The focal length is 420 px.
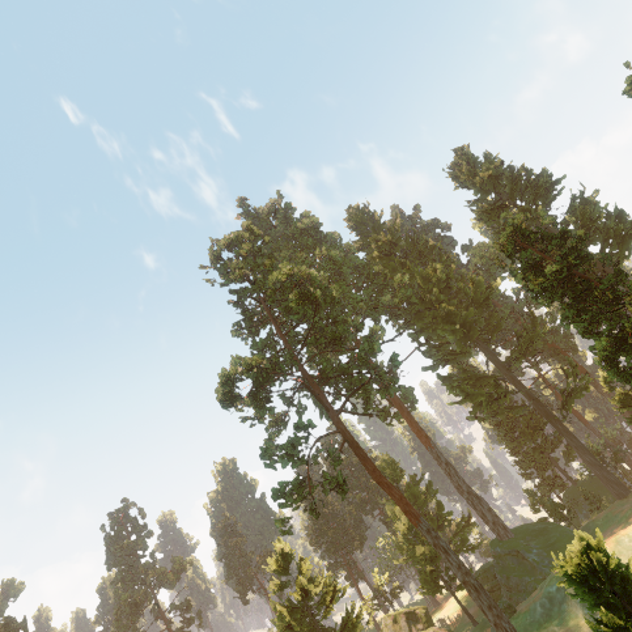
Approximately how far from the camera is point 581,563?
13.2 metres

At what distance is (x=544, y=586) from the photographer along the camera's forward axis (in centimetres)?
3748

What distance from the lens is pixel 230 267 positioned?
47.4 metres

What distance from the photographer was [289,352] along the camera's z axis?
3932 centimetres

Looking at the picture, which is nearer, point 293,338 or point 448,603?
point 293,338

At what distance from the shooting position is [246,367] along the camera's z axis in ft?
122

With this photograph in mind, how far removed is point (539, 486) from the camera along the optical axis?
58628 mm

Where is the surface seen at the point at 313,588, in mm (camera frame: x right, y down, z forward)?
(-372, 24018, 38638)

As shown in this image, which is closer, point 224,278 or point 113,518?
point 224,278

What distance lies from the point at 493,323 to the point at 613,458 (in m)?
20.3

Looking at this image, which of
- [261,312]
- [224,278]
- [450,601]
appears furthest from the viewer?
[450,601]

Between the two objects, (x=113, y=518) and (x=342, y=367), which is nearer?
(x=342, y=367)

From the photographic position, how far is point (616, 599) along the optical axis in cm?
1373

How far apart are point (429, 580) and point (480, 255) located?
41647 mm

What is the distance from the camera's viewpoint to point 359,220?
217 ft

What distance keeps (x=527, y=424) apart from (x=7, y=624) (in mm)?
76070

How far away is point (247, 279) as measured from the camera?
4726 centimetres

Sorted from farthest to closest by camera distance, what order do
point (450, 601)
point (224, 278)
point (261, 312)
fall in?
point (450, 601) → point (261, 312) → point (224, 278)

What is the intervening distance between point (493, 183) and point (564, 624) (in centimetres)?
4397

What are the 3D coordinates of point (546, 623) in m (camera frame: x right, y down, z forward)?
(17.55, 23.46, 34.53)

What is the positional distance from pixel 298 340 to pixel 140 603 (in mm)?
54724

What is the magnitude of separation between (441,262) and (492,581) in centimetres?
3818

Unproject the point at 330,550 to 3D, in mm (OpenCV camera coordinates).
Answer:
(2018, 36476, 68073)
